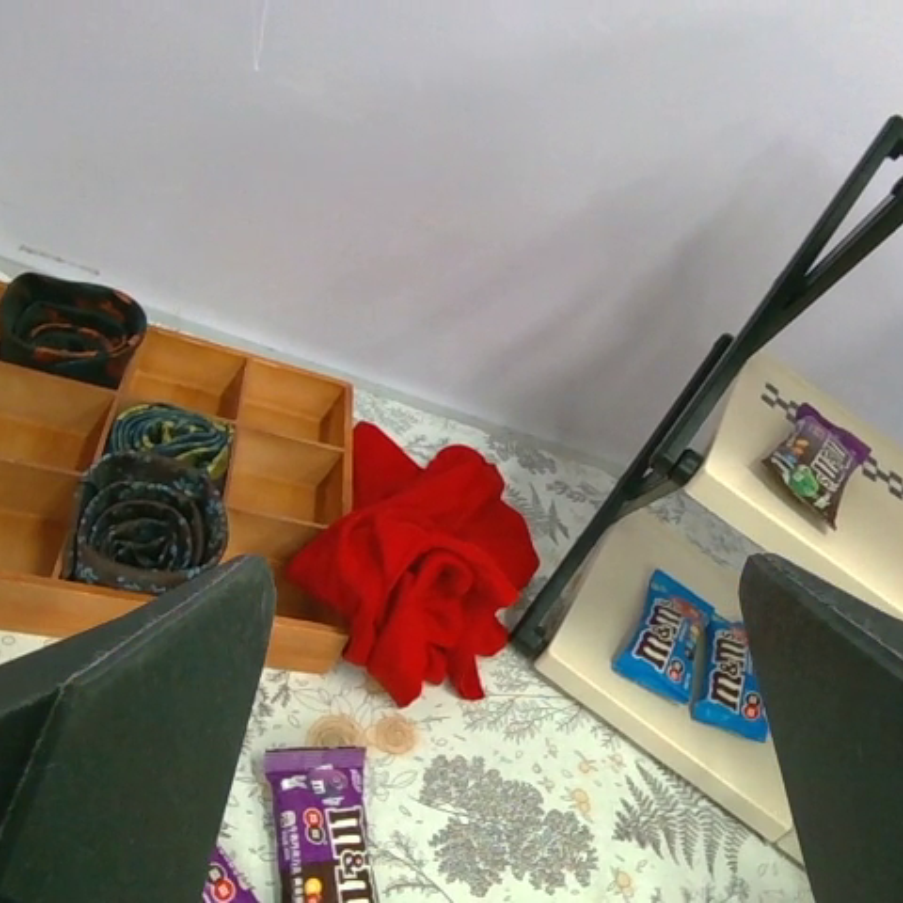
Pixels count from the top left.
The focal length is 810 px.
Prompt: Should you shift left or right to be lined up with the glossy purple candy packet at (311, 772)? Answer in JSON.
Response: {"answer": "left"}

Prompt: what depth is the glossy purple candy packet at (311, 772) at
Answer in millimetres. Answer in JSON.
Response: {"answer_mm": 474}

